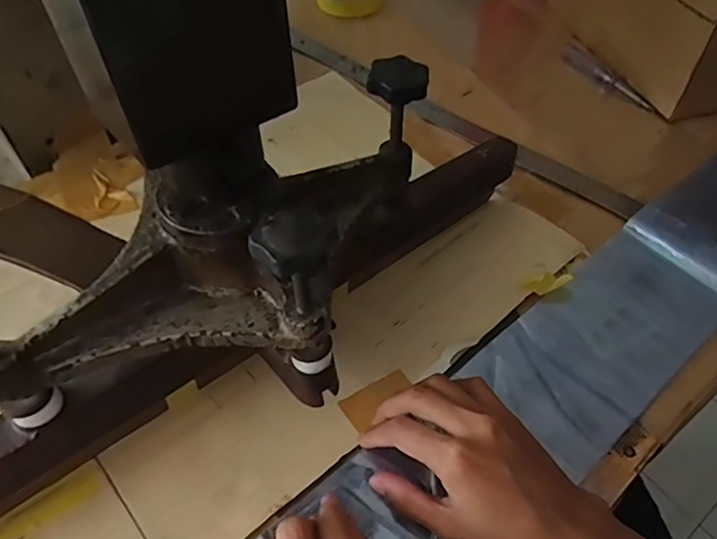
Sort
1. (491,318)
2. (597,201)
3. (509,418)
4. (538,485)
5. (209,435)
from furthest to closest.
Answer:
(597,201) → (491,318) → (209,435) → (509,418) → (538,485)

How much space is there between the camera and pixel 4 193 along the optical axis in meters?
0.34

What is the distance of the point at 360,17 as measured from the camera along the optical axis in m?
0.70

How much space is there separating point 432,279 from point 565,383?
0.13 meters

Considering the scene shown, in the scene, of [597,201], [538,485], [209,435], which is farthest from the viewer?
[597,201]

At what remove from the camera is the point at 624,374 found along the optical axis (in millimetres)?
363

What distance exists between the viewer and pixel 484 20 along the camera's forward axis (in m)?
0.76

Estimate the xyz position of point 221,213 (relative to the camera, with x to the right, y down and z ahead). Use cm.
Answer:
(-6.4, -2.6, 27.6)

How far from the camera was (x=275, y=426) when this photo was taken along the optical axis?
0.36 metres

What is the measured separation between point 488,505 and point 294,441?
13.0 centimetres

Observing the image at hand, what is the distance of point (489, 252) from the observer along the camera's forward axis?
44.2 centimetres

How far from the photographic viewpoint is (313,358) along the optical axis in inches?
11.58

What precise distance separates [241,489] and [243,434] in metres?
0.04

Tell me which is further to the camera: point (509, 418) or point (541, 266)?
point (541, 266)

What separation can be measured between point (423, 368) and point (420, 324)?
3.9 centimetres

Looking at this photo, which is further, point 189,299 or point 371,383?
point 371,383

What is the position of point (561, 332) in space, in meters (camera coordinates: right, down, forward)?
(0.148, 0.046, 0.387)

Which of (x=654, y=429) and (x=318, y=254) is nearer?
(x=318, y=254)

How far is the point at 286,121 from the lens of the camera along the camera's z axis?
539 mm

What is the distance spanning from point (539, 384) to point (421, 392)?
0.327 ft

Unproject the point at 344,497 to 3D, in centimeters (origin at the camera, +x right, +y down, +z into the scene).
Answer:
(-0.8, 13.5, 32.5)

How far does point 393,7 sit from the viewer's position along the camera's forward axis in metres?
0.68

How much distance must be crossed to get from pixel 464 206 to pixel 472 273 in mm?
54
